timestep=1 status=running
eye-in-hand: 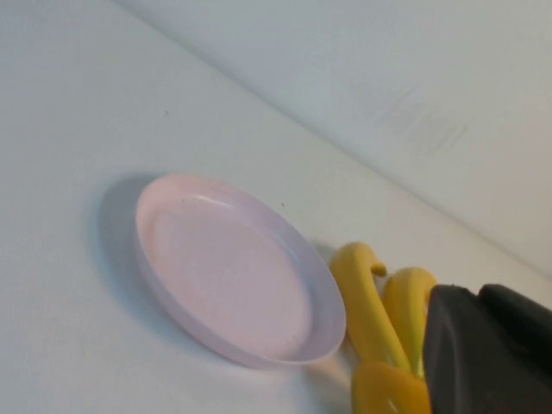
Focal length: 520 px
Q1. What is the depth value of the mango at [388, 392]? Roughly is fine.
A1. 34 cm.

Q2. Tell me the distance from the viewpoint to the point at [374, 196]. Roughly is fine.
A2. 74 cm.

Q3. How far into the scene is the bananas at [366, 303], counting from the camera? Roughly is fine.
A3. 42 cm.

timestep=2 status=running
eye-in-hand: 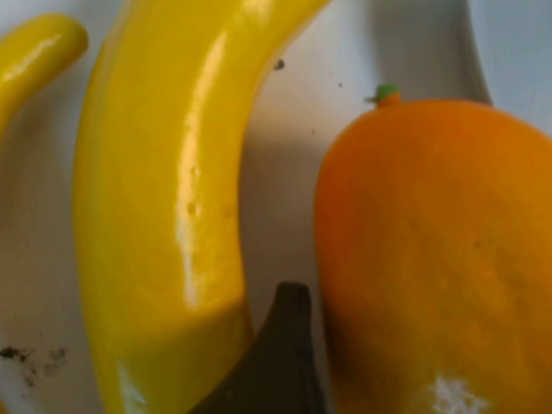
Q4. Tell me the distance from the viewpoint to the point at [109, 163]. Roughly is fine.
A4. 10 cm.

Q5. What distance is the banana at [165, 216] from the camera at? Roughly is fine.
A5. 10 cm.

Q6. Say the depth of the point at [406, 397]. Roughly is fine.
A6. 9 cm.

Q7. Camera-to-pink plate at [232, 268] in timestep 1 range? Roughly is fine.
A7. 40 cm.

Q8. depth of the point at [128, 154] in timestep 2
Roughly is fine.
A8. 10 cm.

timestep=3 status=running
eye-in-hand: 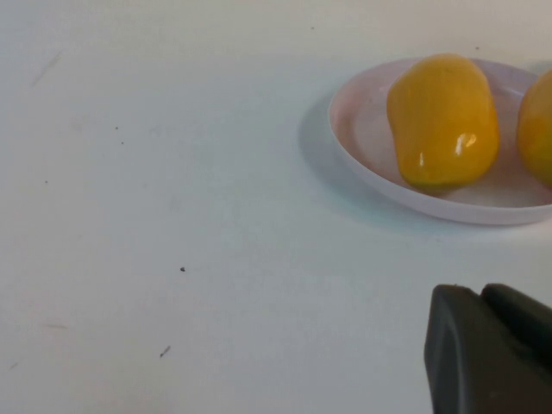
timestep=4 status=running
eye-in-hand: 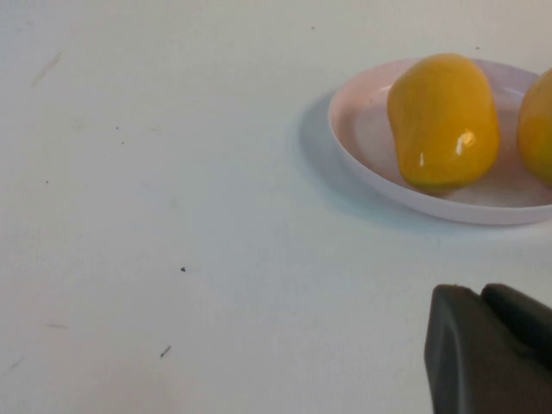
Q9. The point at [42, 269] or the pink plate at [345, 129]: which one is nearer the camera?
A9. The point at [42, 269].

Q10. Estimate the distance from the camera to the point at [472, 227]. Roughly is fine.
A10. 30 cm.

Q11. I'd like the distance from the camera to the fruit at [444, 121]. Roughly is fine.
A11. 29 cm.

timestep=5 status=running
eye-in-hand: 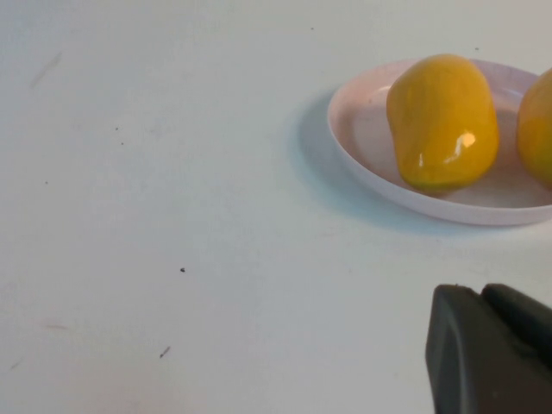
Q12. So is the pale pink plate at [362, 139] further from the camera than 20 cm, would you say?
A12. Yes.

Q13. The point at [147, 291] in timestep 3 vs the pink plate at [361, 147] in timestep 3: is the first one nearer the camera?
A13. Yes.

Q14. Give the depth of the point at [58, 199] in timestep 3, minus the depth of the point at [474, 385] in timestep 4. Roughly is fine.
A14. 26 cm.

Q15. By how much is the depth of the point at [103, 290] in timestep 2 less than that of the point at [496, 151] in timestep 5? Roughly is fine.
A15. 20 cm.

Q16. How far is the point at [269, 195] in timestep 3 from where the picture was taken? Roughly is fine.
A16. 33 cm.

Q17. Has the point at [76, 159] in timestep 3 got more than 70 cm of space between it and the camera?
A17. No.

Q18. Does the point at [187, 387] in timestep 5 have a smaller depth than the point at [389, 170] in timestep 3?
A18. Yes.

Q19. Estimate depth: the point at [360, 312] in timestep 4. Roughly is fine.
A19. 26 cm.

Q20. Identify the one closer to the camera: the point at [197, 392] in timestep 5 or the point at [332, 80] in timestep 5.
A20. The point at [197, 392] in timestep 5.

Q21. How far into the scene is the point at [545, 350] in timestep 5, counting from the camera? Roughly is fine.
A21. 8 cm.

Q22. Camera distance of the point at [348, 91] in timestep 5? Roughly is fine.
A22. 39 cm.

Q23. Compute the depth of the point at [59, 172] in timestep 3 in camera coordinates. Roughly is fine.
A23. 35 cm.

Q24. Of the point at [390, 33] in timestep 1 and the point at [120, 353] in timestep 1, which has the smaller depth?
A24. The point at [120, 353] in timestep 1.

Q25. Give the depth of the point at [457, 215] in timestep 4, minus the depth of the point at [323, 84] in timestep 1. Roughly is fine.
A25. -45 cm.

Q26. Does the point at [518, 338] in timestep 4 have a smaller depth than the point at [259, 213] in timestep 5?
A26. Yes.

